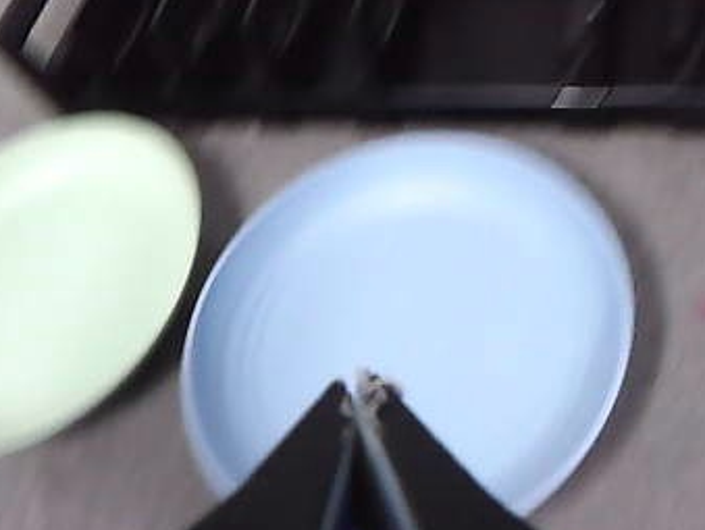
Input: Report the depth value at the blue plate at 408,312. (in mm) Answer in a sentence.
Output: The depth is 432 mm.
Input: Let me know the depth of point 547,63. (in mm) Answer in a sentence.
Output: Its depth is about 465 mm.
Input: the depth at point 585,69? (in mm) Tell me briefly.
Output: Roughly 436 mm from the viewpoint.
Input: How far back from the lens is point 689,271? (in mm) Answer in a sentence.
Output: I'd say 393 mm.
